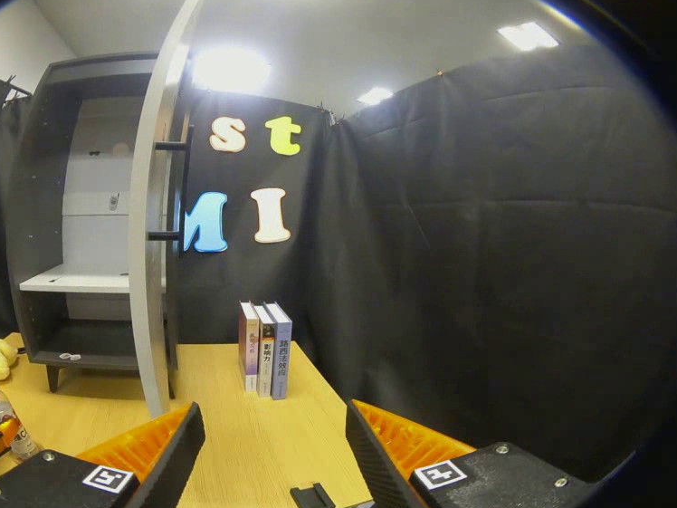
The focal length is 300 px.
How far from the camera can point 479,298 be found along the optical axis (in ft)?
2.577

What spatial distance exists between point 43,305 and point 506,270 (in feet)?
4.190

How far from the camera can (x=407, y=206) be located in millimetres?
1052

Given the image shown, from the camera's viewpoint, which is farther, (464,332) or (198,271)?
(198,271)

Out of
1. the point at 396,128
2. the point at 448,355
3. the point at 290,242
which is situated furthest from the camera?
the point at 290,242

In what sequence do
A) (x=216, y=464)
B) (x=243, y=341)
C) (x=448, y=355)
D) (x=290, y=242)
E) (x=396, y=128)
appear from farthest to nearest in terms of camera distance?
1. (x=290, y=242)
2. (x=396, y=128)
3. (x=448, y=355)
4. (x=243, y=341)
5. (x=216, y=464)

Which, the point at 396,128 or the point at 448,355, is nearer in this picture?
the point at 448,355

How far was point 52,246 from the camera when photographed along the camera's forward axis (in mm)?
496

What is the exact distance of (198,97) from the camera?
1199 millimetres

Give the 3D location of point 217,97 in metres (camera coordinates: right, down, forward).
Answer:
(-0.581, -0.983, 1.257)

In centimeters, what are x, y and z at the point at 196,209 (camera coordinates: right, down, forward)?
(-61.4, -23.5, 116.3)

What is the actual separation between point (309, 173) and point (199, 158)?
55.7 centimetres

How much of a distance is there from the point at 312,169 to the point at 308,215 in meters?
0.289

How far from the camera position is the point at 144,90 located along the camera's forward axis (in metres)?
0.549

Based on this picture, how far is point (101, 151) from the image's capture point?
1.903 ft

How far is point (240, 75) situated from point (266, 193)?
2.010 meters

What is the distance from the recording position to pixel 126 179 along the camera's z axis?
638mm

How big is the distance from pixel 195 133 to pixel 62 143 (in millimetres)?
771

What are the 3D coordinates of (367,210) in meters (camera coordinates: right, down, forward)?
(0.127, -0.209, 1.231)

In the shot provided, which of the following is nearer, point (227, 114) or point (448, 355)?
point (448, 355)

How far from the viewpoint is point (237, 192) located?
1.268m

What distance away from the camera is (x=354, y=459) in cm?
47.9

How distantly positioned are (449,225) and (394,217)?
0.260m
